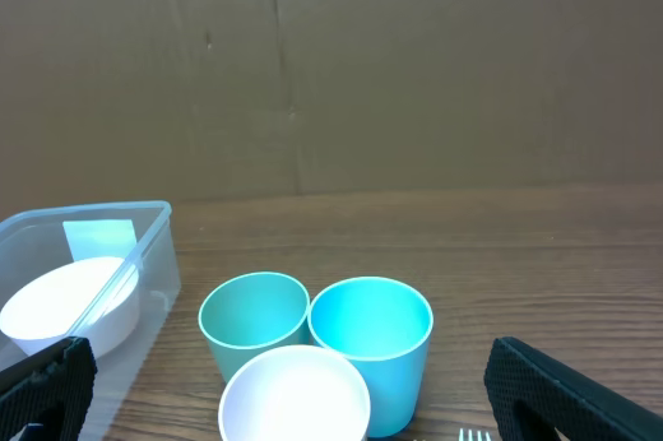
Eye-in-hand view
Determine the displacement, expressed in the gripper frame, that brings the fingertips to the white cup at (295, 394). I can touch the white cup at (295, 394) with my fingertips by moving 0.5cm to the right, 11.3cm down and 9.0cm forward.
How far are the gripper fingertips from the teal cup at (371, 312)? Measured at the fingertips, my distance to the teal cup at (371, 312) is 21.3cm.
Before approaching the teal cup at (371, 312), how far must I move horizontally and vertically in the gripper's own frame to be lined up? In the end effector's frame, pointing the fingers straight at the teal cup at (371, 312) calls for a shift of 6.1cm to the right and 11.8cm down.
